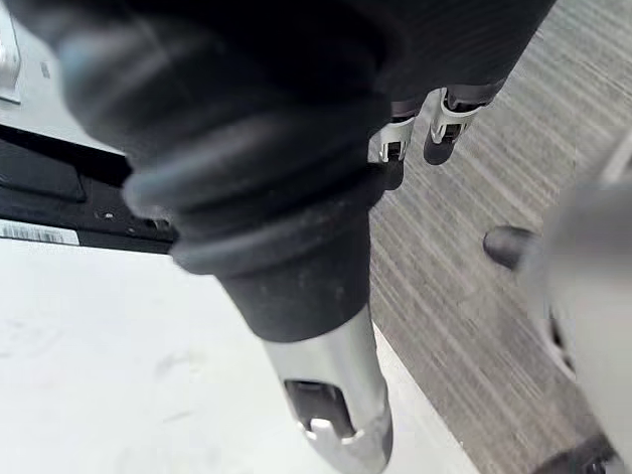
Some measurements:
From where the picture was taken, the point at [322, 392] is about 0.068 metres away.
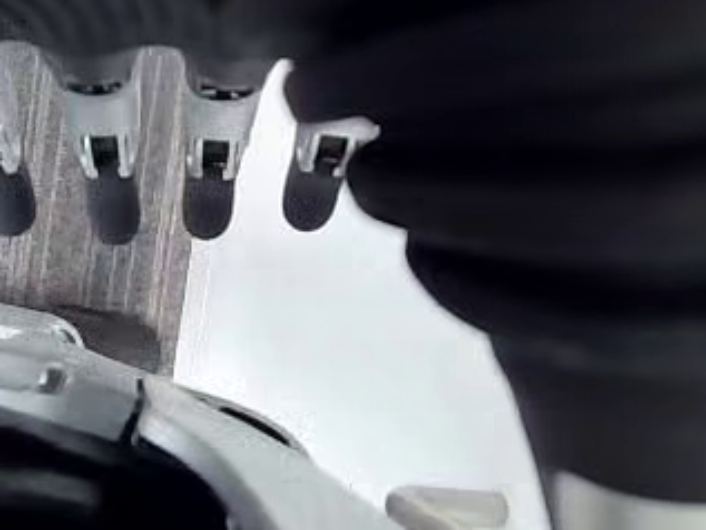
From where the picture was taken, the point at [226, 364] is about 0.526 metres away.
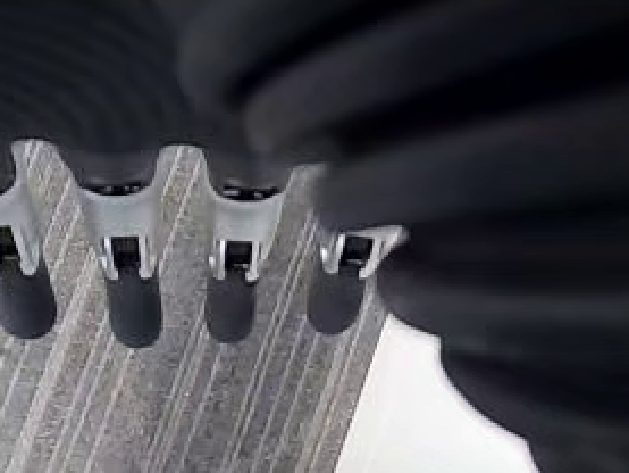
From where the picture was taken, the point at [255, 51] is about 0.070 metres away.
